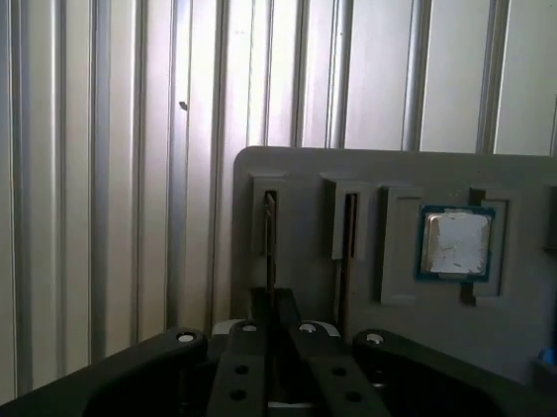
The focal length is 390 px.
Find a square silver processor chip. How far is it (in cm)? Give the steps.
Location: (456, 235)
Edge pixels: (422, 240), (487, 246)
Apparent size = sqrt((487 - 422)**2 + (246 - 240)**2) = 65 px
True size ~ 3.3 cm
Depth = focal length * true size / apparent size = 390 * 3.3 / 65 = 19.8 cm
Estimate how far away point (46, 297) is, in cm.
20.4
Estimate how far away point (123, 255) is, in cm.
20.3
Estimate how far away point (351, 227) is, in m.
0.173
